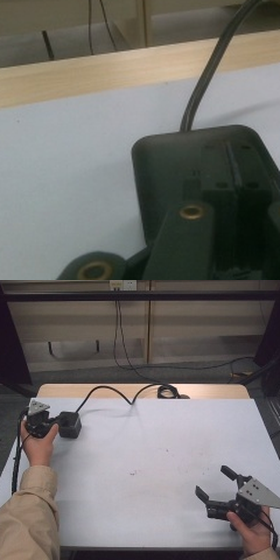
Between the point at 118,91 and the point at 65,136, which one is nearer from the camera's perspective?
the point at 65,136

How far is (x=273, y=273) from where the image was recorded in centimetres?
6.8

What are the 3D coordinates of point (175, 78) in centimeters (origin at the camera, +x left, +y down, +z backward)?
(-3.7, -6.4, -31.0)

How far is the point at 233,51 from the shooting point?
0.34 metres

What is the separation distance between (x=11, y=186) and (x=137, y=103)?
0.356 feet

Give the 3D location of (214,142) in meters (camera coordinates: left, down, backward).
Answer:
(-0.029, 0.001, -0.116)

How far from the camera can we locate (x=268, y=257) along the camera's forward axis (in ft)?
0.23

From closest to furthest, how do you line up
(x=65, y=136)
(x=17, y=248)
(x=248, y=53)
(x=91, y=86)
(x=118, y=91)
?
(x=17, y=248) < (x=65, y=136) < (x=118, y=91) < (x=91, y=86) < (x=248, y=53)

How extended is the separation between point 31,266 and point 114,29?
5.026 feet

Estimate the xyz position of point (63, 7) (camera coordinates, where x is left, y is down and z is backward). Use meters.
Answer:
(0.289, -0.513, -1.245)

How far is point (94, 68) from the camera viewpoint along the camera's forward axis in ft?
1.08

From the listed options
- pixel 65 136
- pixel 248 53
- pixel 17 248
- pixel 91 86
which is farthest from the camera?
pixel 248 53

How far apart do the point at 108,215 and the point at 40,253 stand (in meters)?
0.04

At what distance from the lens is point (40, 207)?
0.627ft

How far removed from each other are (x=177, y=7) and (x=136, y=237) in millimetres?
1377

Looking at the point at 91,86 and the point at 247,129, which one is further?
the point at 91,86

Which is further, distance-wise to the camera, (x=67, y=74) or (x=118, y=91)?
(x=67, y=74)

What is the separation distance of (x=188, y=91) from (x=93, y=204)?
129 mm

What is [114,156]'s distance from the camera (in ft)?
0.70

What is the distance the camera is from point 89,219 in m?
0.18

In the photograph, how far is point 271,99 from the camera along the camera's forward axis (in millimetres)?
244

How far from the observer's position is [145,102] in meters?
0.25

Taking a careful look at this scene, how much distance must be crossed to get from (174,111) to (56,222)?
118 mm
